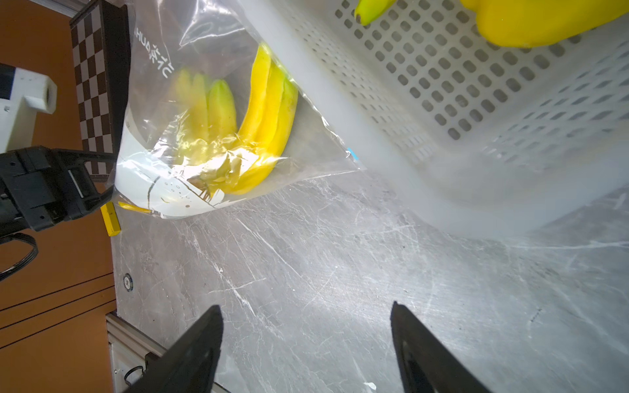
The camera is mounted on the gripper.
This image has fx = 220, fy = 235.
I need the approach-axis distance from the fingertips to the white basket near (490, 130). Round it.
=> 5 inches
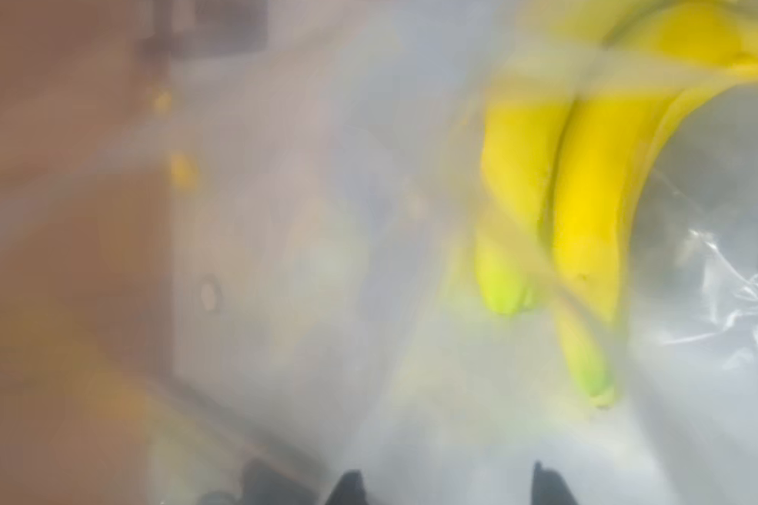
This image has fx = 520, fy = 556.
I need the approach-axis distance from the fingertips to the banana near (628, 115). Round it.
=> 6 inches
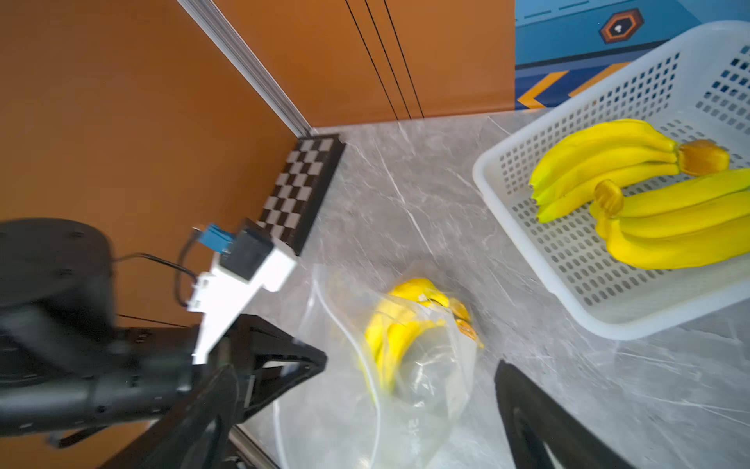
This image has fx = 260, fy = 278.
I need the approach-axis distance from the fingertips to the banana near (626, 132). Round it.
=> 11 inches
